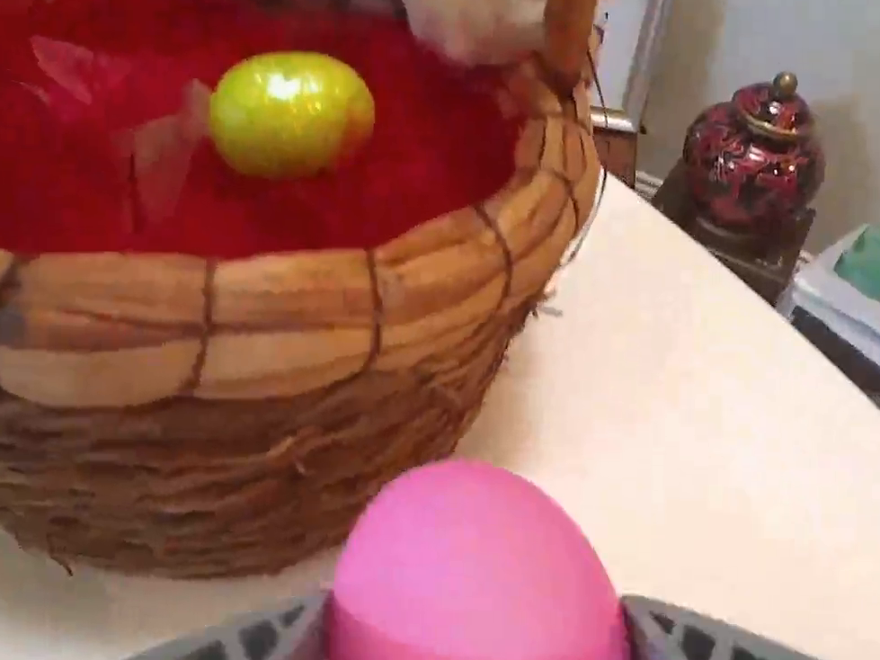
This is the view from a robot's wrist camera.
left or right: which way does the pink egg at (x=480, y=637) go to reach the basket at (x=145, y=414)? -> left
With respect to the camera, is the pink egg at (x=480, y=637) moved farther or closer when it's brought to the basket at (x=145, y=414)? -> farther
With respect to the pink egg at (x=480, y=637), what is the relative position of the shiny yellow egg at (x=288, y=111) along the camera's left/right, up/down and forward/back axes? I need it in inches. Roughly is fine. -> left: 2, up: 4, forward: 5
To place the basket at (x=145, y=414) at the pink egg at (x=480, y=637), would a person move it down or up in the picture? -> down
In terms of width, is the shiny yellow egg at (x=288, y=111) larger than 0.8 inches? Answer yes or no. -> yes
